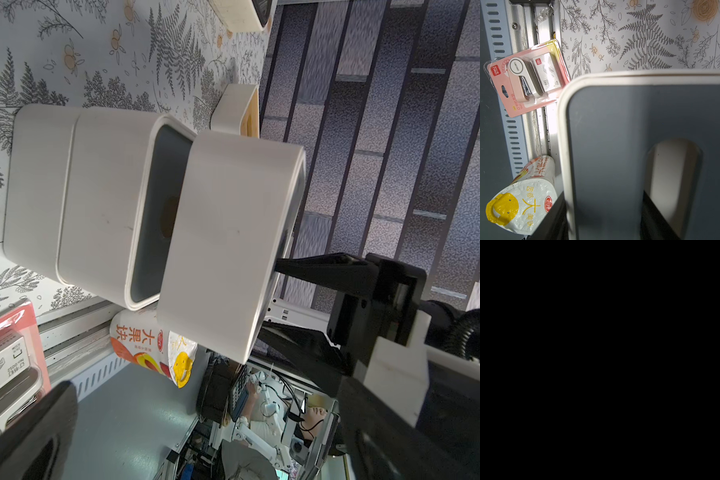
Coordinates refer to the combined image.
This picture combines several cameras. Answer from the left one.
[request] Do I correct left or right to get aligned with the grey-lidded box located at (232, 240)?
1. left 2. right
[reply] 2. right
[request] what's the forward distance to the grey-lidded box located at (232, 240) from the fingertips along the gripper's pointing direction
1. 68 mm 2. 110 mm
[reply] 1. 68 mm
